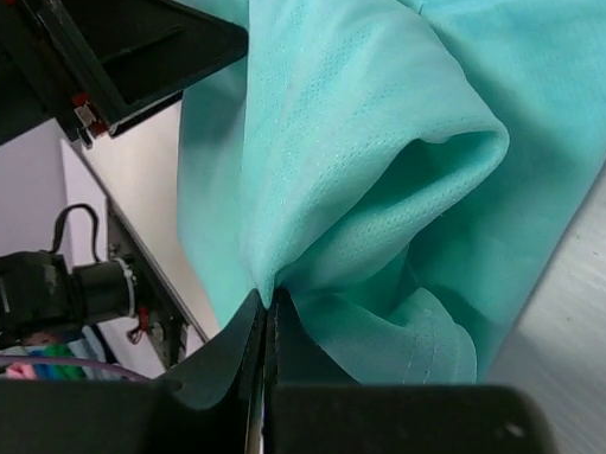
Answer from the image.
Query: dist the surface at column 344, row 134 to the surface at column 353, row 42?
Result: about 35 mm
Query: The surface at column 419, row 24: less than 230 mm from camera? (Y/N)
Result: Y
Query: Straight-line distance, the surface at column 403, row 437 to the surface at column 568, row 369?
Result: about 149 mm
